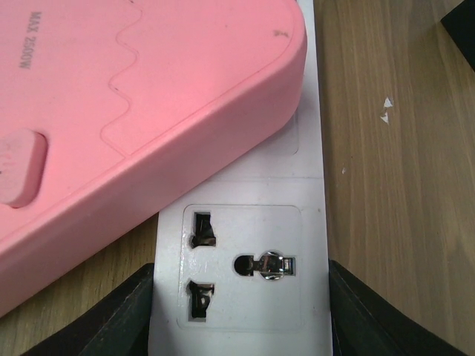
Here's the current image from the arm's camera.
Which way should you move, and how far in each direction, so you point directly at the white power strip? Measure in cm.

Right by 0.0 cm, up by 1.2 cm

